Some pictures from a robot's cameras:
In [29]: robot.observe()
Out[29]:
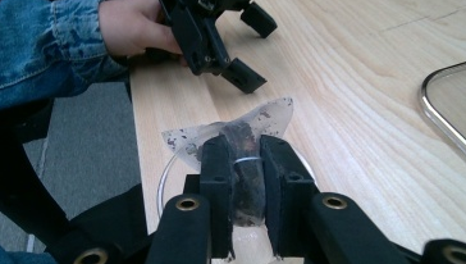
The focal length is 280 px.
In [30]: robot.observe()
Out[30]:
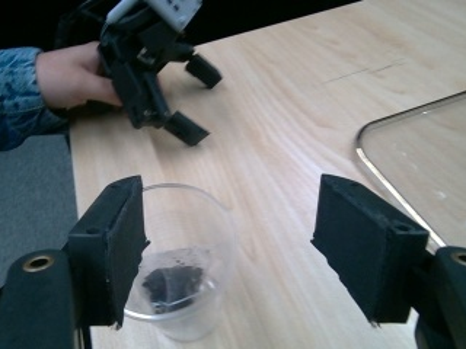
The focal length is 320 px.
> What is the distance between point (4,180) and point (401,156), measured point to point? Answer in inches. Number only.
53
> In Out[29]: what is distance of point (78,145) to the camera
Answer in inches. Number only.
45
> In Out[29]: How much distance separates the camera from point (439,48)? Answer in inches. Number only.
12
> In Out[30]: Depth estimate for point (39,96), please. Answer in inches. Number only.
11
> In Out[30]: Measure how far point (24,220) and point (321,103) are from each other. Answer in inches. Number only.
44
